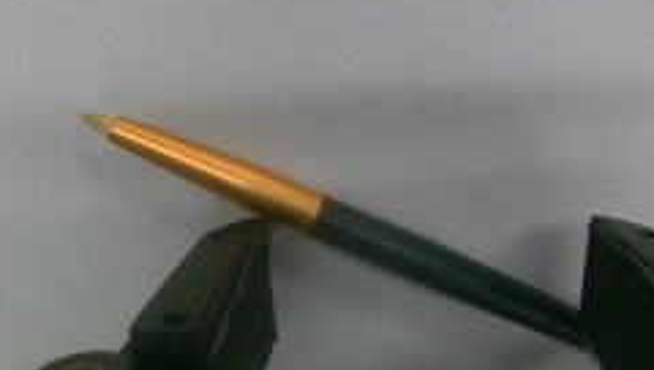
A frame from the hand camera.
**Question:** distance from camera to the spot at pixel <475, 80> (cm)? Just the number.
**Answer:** 10.9

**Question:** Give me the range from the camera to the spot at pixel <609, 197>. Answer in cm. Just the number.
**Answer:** 11.2

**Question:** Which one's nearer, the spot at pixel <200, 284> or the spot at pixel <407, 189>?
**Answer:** spot at pixel <200, 284>

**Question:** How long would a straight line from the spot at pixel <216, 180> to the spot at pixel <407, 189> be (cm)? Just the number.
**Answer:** 3.4

